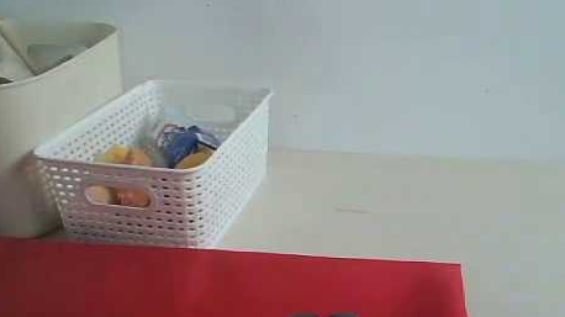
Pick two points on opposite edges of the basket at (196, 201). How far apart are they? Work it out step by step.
Physical size ≈ 22.3 cm
Edges: (37, 156), (265, 168)
Apparent size = sqrt((265 - 37)^2 + (168 - 156)^2) = 228 px
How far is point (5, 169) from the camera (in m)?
0.503
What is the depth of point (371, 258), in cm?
51.4
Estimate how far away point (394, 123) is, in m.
0.689
